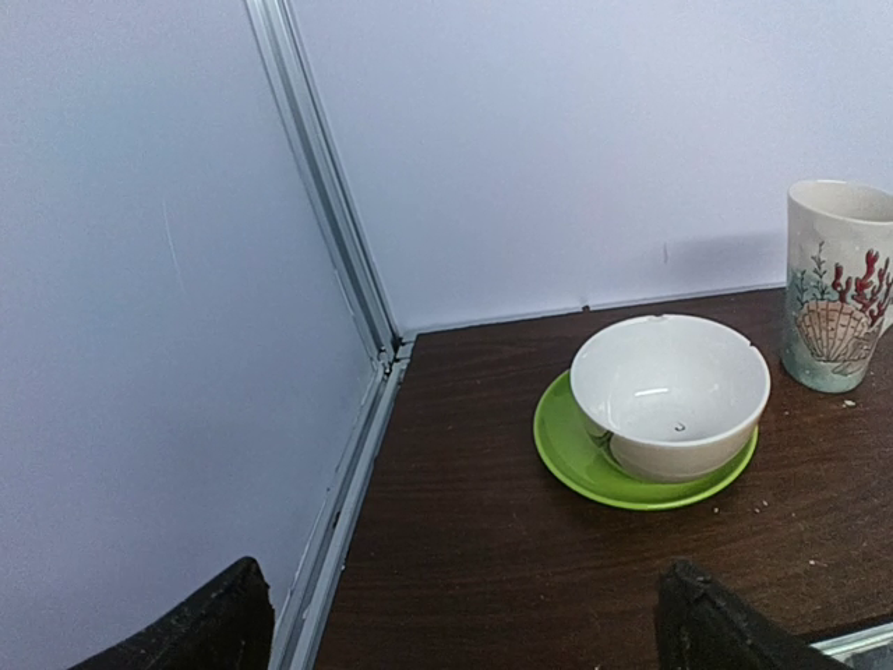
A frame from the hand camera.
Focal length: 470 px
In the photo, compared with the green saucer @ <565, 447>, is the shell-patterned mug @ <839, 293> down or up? up
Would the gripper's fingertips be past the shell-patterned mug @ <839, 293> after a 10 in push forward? yes
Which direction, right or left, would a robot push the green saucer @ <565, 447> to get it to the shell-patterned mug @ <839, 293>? right
